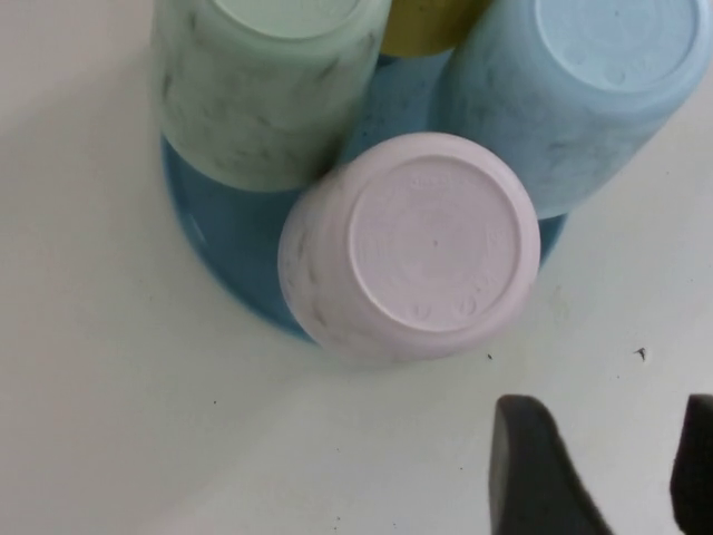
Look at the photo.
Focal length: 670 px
Prompt: Jaw opening for the cup @ [409, 253]?
Response: That'd be about 8.3 centimeters.

Prompt: Find the depth of the cup @ [409, 253].
Response: About 18.9 centimeters.

